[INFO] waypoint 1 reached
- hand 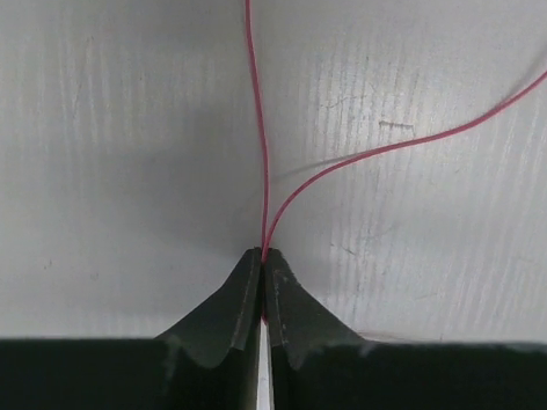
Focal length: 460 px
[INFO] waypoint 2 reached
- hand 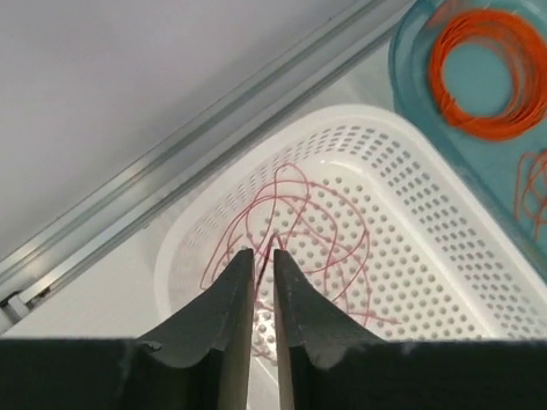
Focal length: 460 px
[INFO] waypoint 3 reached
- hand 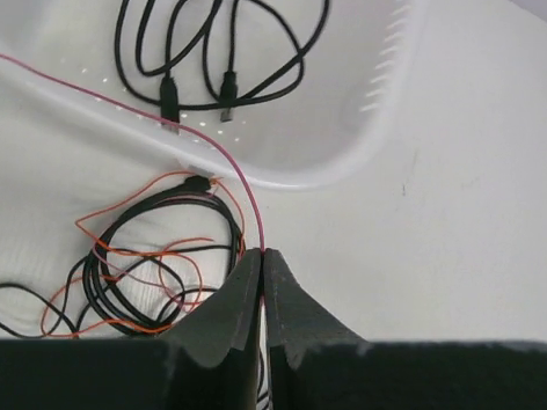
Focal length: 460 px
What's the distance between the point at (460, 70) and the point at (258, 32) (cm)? approx. 26.9 centimeters
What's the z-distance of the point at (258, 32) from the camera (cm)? approx. 43.6 centimeters
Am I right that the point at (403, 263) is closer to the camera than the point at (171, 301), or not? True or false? false
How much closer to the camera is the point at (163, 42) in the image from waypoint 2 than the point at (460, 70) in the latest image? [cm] 27.2 centimeters
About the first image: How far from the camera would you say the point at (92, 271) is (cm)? approx. 14.7 centimeters
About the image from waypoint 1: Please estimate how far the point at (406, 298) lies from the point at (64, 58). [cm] approx. 13.0 centimeters
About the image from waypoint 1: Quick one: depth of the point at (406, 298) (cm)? approx. 15.3 centimeters
